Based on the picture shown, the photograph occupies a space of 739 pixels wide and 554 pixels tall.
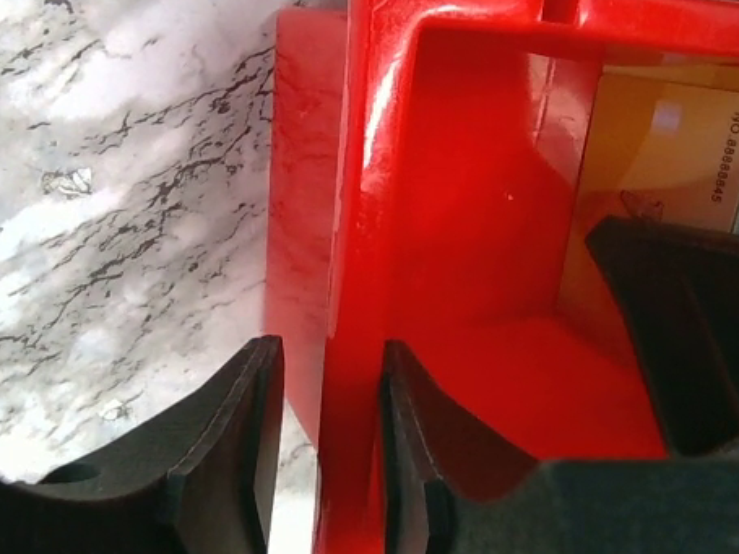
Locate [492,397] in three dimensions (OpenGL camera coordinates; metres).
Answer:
(0.036, -0.035, -0.187)

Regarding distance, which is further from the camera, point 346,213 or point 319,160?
point 319,160

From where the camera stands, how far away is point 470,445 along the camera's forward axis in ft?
0.275

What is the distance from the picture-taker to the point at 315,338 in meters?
0.151

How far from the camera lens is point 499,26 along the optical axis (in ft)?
0.328

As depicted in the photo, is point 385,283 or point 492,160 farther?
point 492,160

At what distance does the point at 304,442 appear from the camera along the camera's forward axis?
0.719 feet

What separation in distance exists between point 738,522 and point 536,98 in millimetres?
182

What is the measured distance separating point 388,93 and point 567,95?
0.125m

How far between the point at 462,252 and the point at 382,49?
0.121m

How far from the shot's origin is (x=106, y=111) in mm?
154

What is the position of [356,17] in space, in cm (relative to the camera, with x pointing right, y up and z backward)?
(-0.2, 3.8, -9.3)

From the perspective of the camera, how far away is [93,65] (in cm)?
14.9

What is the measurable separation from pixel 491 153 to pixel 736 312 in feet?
0.268

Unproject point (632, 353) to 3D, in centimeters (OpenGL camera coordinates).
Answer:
(8.4, -2.4, -20.4)

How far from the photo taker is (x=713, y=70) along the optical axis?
18.0 cm

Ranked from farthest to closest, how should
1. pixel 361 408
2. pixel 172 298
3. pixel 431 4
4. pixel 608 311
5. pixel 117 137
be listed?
1. pixel 608 311
2. pixel 172 298
3. pixel 117 137
4. pixel 361 408
5. pixel 431 4

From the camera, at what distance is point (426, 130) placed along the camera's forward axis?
7.31 inches

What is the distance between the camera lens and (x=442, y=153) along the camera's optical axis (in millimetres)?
191

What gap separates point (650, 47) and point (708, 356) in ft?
0.295

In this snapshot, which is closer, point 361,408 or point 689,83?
point 361,408

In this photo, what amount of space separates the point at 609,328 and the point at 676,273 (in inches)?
1.70

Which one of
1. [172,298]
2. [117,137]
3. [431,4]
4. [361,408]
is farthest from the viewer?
[172,298]
